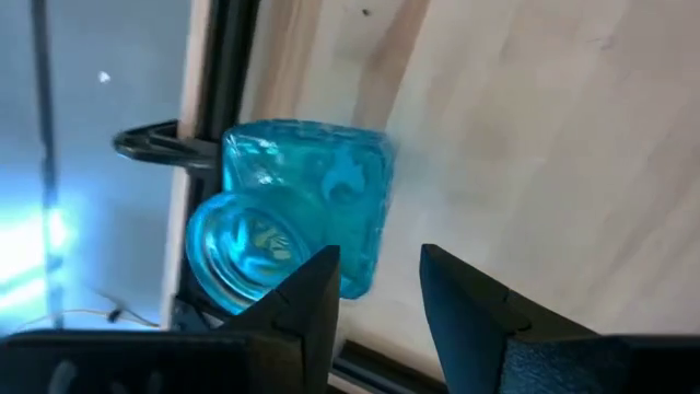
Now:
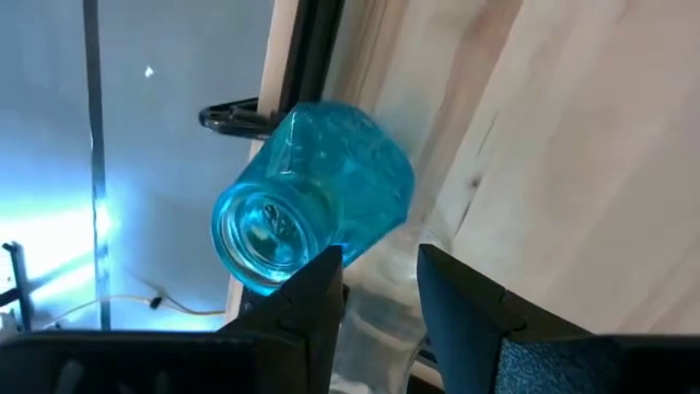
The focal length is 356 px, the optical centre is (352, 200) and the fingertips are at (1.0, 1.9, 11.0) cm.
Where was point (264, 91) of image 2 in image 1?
[185, 113]
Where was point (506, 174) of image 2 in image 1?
[414, 197]
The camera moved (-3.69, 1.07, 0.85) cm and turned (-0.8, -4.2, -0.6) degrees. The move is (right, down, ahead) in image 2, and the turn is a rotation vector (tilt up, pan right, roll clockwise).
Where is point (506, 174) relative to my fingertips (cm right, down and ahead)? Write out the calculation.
Match in image 1: (414, 197)
Lens distortion: small
Without the rotation = (414, 197) rotated by (0.8, 4.2, 0.6) degrees = (441, 193)
Parallax in x = 441 - 506 = -65 px
Pixels from centre = 441 - 352 = 89 px
Depth = (focal length * move right - pixels from centre * move ahead) / parallax = (356 * (-3.69) - 89 * 0.85) / (-65) = (-1313.64 - 75.65) / (-65) = -1389.29 / (-65) = 21.4 cm
Right of the camera ~ 9.4 cm
Down from the camera ~ -1.5 cm
Offset = (right, down, depth) - fingertips = (9.4, -1.5, 21.4) - (1.0, 1.9, 11.0) = (8.4, -3.4, 10.4) cm
Between the fingers? no
